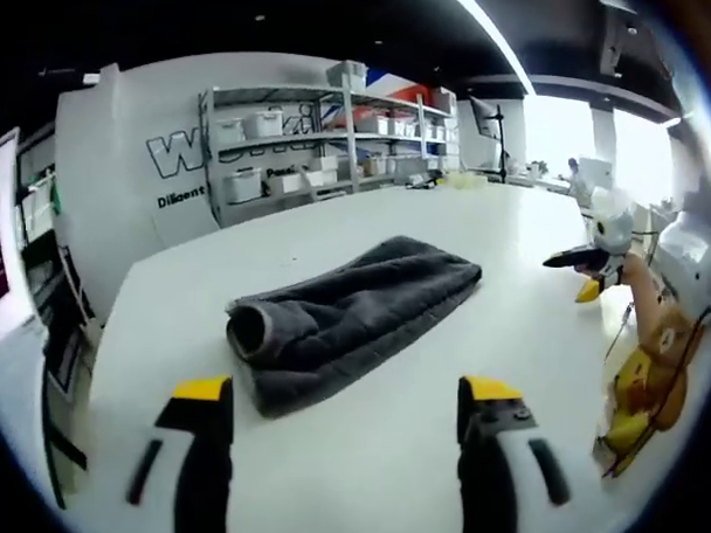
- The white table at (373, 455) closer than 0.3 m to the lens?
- yes
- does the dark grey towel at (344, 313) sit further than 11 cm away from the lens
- yes
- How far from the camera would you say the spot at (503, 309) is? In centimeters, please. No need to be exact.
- 31 cm.
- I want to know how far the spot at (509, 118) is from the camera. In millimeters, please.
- Approximately 4274 mm.
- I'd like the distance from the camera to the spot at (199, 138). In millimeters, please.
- Depth: 1859 mm.
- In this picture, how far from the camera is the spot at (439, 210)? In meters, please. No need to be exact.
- Estimated at 0.88 m.
